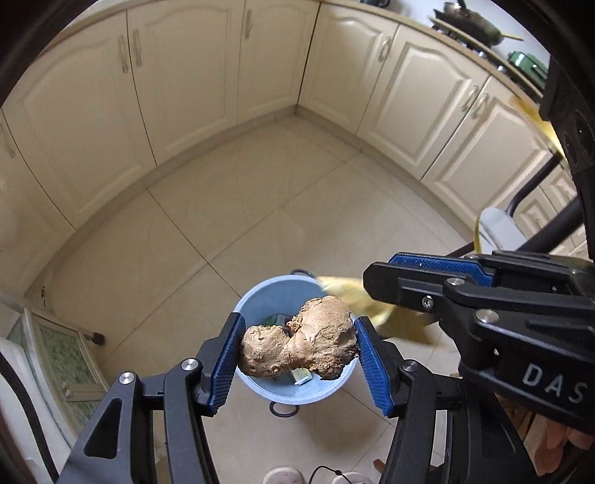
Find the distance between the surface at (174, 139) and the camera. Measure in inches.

About 29.7 inches

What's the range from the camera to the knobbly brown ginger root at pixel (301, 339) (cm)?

About 10.0 centimetres

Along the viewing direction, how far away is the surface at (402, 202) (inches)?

About 41.9 inches

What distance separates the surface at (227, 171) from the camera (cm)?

About 93.8 centimetres

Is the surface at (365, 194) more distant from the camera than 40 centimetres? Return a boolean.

True

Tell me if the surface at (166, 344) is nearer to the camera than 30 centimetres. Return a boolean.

False

